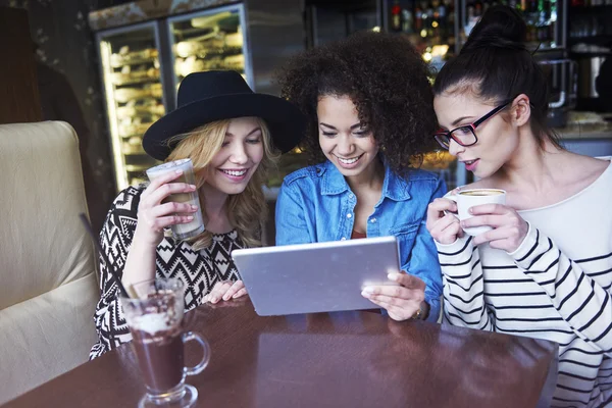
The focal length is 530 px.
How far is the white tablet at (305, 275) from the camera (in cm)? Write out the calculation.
Opposite edges: (240, 279), (399, 265)
Physical size ~ 32.9 cm
Apparent size = sqrt((399 - 240)**2 + (279 - 265)**2) = 160 px
Distance from the camera = focal length * physical size / apparent size = 530 * 32.9 / 160 = 109.0 cm
